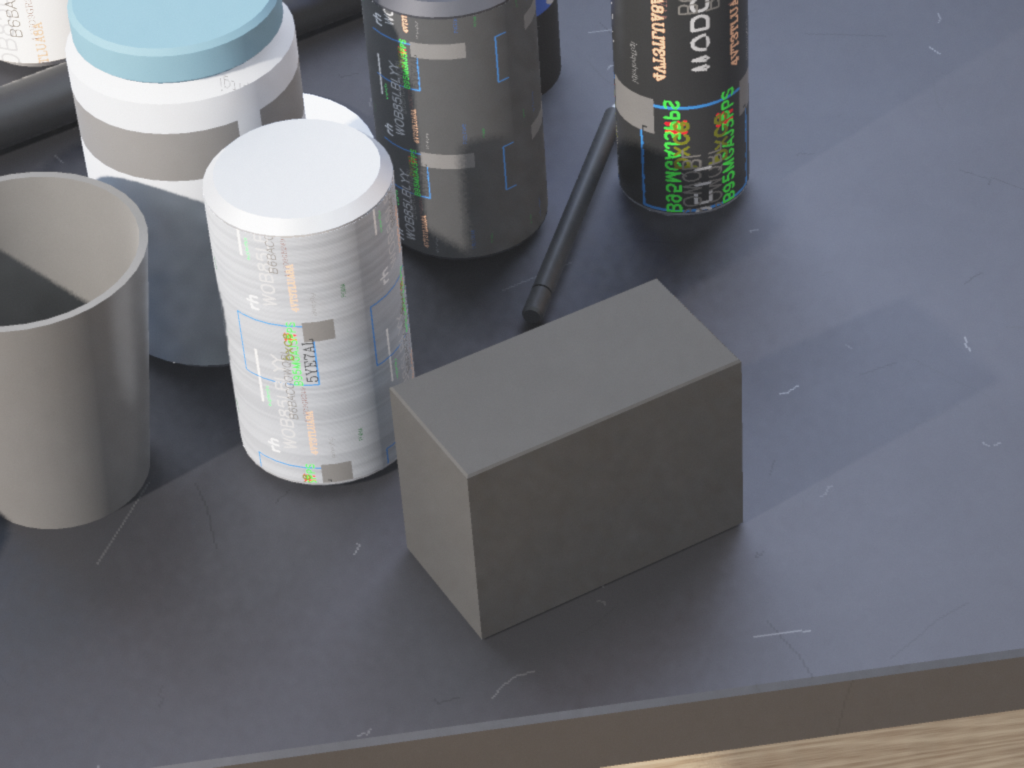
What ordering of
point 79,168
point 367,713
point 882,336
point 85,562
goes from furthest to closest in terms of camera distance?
1. point 79,168
2. point 882,336
3. point 85,562
4. point 367,713

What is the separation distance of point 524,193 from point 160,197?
0.158m

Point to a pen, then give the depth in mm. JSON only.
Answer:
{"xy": [571, 219], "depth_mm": 1175}

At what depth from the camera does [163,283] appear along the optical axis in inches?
43.29

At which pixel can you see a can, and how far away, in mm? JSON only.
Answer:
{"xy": [311, 296], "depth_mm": 1014}

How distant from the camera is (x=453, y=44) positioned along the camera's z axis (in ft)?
3.608

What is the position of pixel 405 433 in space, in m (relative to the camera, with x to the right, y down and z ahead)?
(-0.036, 0.017, 1.002)

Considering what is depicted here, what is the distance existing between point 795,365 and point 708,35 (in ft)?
0.428

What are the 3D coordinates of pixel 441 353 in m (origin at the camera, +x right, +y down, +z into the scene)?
(-0.027, -0.012, 1.129)

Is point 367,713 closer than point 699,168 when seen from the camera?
Yes

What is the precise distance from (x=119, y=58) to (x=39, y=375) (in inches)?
4.67

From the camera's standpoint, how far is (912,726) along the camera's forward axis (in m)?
2.104

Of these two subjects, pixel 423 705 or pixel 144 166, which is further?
pixel 144 166

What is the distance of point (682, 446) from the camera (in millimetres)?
1008

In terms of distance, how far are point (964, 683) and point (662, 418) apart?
136 millimetres

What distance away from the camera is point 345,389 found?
1043mm

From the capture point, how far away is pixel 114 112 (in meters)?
1.053

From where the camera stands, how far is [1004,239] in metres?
1.162

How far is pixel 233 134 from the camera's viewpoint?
1.059 metres
